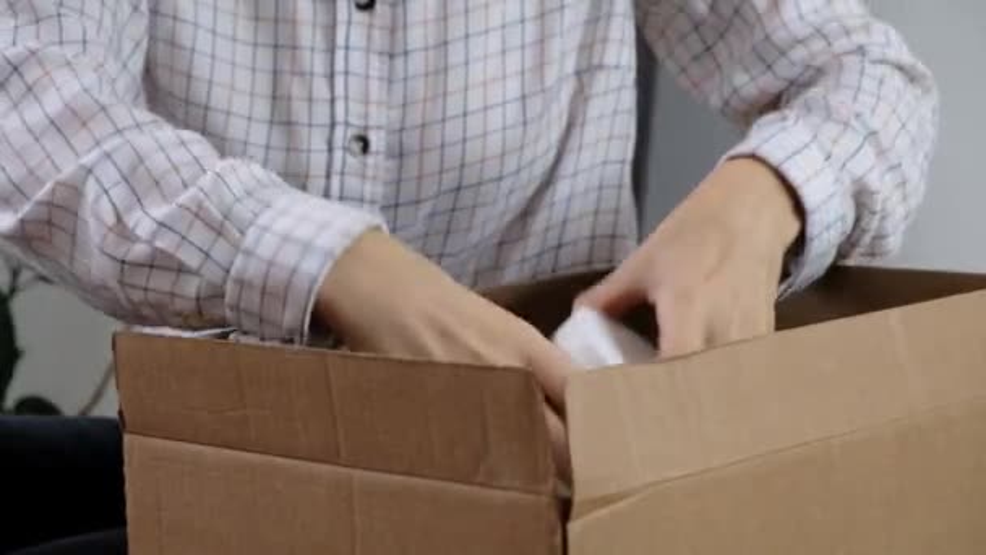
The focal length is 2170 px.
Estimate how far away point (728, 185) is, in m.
1.472
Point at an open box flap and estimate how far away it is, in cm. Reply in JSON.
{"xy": [338, 408], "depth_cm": 110.8}
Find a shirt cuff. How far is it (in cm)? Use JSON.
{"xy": [808, 190], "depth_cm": 150.0}
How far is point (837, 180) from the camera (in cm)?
153.3
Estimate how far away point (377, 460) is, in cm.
109.8
